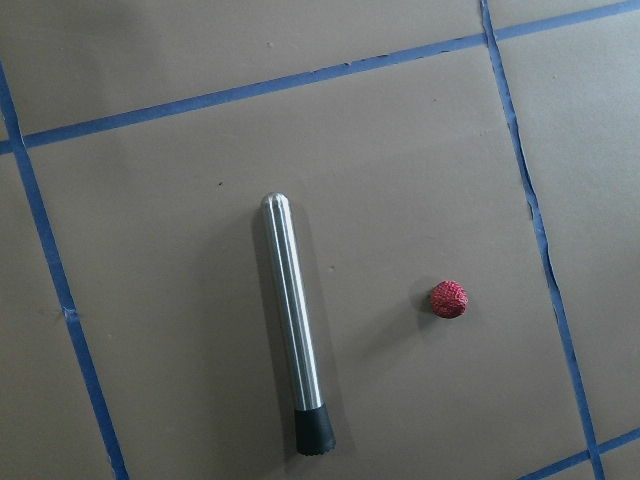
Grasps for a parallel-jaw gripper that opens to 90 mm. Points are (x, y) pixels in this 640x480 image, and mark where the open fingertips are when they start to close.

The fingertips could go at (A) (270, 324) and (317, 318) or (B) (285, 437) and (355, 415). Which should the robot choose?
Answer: A

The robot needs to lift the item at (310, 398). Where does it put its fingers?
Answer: [[266, 324], [320, 315]]

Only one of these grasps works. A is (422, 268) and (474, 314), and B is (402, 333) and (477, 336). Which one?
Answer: A

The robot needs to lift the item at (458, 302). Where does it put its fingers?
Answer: [[433, 328], [449, 268]]

